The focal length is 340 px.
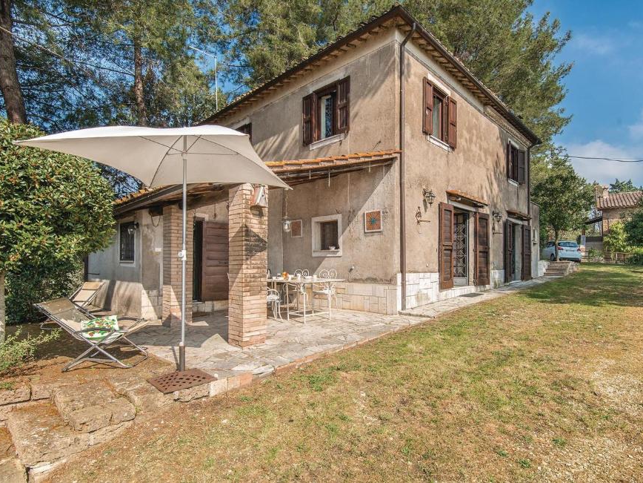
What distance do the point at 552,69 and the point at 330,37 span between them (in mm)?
10274

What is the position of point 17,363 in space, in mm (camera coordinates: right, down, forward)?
(-3498, 1402, 4078)

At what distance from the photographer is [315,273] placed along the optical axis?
28.3 ft

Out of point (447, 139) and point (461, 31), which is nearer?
point (447, 139)

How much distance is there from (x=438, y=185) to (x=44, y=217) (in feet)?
25.4

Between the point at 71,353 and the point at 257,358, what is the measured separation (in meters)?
2.72

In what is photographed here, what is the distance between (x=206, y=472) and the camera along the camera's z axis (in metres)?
2.40

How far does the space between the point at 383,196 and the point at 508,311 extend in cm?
358

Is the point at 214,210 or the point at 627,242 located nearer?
the point at 214,210

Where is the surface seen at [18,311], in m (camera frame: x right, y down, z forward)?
(-6.41, 1.48, 7.51)

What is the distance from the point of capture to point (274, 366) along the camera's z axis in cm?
407

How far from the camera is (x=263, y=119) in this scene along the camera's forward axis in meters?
11.2

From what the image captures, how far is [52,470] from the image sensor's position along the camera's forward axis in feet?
8.47

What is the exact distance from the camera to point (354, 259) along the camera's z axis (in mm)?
7855

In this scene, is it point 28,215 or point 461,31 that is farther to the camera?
point 461,31

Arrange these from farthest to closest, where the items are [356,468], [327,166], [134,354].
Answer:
[327,166] > [134,354] > [356,468]

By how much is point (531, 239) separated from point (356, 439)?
1484cm

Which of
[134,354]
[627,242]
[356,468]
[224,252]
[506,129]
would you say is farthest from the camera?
[627,242]

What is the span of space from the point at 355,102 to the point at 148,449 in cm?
778

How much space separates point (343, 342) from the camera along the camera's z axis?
16.6 feet

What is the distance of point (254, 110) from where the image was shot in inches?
454

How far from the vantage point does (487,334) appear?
5347 mm

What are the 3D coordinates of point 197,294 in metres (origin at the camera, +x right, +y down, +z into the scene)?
(-3.04, 1.30, 8.52)
